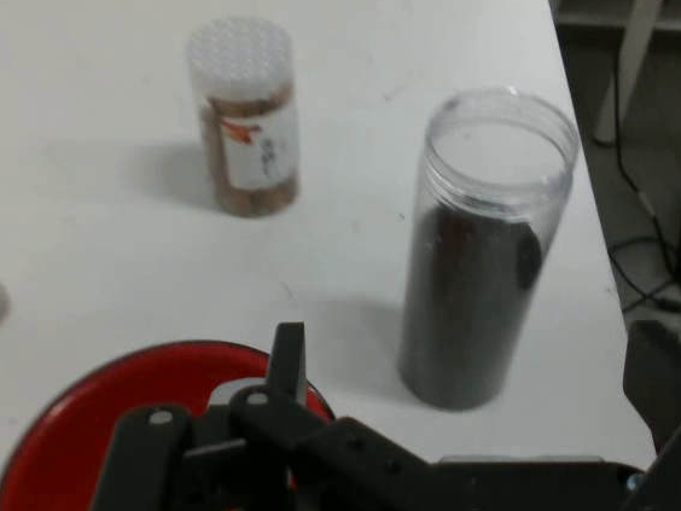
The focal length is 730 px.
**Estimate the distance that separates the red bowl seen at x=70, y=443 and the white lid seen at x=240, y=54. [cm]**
23.2 centimetres.

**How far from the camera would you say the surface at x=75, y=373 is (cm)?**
42.8 centimetres.

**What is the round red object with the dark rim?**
A red bowl or dish

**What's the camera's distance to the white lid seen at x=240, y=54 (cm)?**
43.0 centimetres.

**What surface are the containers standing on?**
They are standing on a white tabletop.

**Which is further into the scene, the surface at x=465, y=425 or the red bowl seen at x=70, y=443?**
The surface at x=465, y=425.

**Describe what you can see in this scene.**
Two clear containers stand on a white table: a small capped one with brown contents and a label, and a tall open one with dark contents. A red dish with a dark rim is at the lower left, partly hidden by a black gripper. Dark cables lie on the floor beyond the table's edge.

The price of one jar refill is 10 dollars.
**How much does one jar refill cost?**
10 dollars

